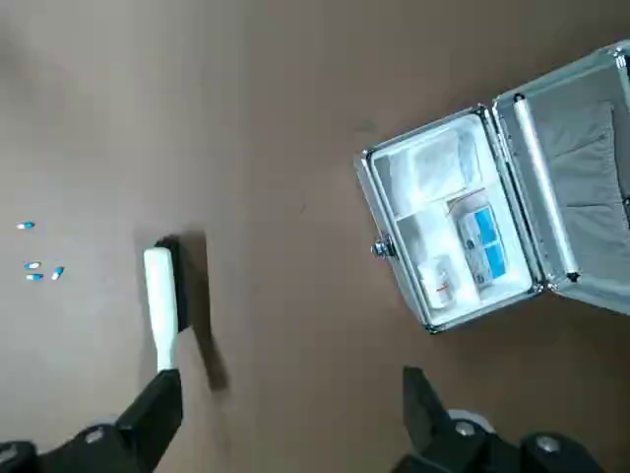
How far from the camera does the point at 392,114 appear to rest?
1.833ft

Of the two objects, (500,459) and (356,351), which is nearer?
(500,459)

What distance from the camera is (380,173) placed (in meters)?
0.47

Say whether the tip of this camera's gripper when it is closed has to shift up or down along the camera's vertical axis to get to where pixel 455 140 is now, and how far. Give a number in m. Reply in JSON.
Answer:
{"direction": "up", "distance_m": 0.172}

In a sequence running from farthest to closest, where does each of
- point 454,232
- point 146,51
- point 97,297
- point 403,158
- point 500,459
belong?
1. point 97,297
2. point 146,51
3. point 454,232
4. point 403,158
5. point 500,459

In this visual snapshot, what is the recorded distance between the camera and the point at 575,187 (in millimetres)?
408

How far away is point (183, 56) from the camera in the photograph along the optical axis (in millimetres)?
545

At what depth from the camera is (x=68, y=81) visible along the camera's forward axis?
0.55 metres

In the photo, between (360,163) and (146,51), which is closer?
(360,163)

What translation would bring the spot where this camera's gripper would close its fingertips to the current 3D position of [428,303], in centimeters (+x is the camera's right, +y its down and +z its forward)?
(15.3, 2.9, 33.4)

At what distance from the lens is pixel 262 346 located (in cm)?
60.9

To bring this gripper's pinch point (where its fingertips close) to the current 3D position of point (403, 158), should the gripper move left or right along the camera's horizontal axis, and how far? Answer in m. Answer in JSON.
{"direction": "right", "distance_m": 0.113}

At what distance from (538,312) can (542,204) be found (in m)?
0.23

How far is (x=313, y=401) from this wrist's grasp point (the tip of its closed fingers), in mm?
513

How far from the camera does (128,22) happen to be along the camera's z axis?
1.766 feet

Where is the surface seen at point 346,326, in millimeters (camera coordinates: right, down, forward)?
(47, 140, 605)

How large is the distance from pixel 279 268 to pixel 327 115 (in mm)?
240

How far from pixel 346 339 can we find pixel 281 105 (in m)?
0.37

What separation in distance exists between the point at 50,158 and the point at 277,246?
362 mm

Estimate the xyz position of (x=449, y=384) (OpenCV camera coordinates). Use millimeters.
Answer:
(218, 240, 620)

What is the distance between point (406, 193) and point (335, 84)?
8.02 inches

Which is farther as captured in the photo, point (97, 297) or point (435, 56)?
point (97, 297)

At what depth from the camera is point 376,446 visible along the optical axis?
25.00 inches

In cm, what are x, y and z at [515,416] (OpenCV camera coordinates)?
(33.2, 29.7, 63.0)

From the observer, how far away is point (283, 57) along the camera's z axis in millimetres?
547

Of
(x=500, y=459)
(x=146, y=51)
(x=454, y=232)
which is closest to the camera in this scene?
(x=500, y=459)

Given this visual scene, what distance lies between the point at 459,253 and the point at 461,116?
171mm
